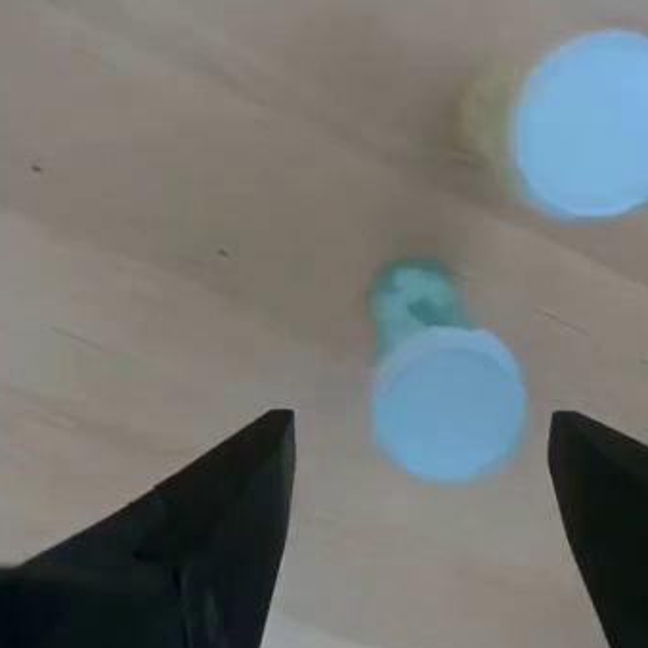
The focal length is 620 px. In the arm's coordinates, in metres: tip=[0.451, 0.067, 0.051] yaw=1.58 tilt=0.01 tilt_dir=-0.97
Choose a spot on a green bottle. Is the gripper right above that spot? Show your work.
Green bottle: pixel (438, 375)
Spot straight below the gripper: (436, 427)
Offset right in the image ≈ -0.001 m
Offset up in the image ≈ 0.014 m
Image right, in the arm's axes = (cos(yaw), sin(yaw)) = (cos(1.58), sin(1.58)) = (-0.009, 1.000)
Image up, in the arm's axes = (-sin(yaw), cos(yaw)) = (-1.000, -0.009)
Move = offset right × image right + offset up × image up = -0.001 × (-0.009, 1.000) + 0.014 × (-1.000, -0.009) = (-0.014, -0.001) m
Goal = tip + move = (0.451, 0.067) + (-0.014, -0.001) = (0.437, 0.066) m
Distance to move = √((-0.014)² + (-0.001)²) = 0.014 m
Lined up (within 0.02 m)? 0.014 < 0.02, so yes
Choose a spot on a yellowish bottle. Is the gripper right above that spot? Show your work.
Yellowish bottle: pixel (587, 125)
Spot straight below the gripper: (436, 427)
Offset right in the image ≈ 0.018 m
Offset up in the image ≈ 0.052 m
Image right, in the arm's axes = (cos(yaw), sin(yaw)) = (cos(1.58), sin(1.58)) = (-0.009, 1.000)
Image up, in the arm's axes = (-sin(yaw), cos(yaw)) = (-1.000, -0.009)
Move = offset right × image right + offset up × image up = 0.018 × (-0.009, 1.000) + 0.052 × (-1.000, -0.009) = (-0.052, 0.018) m
Goal = tip + move = (0.451, 0.067) + (-0.052, 0.018) = (0.399, 0.085) m
Distance to move = √((-0.052)² + 0.018²) = 0.055 m
Lined up (within 0.02 m)? 0.055 ≥ 0.02, so no
